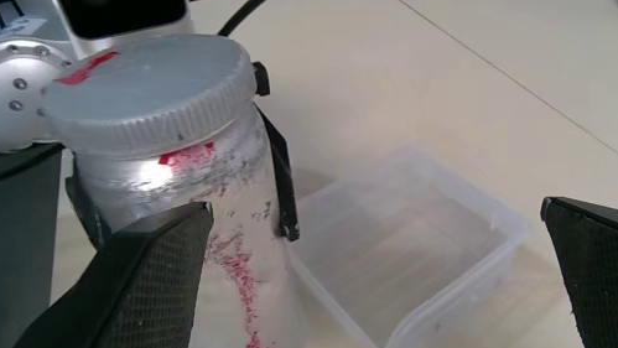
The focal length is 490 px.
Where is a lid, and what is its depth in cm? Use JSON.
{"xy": [144, 98], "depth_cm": 11.2}
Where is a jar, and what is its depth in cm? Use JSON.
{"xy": [157, 119], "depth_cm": 10.6}
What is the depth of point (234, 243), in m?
0.135
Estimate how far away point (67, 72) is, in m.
0.129
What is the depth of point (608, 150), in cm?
36.1
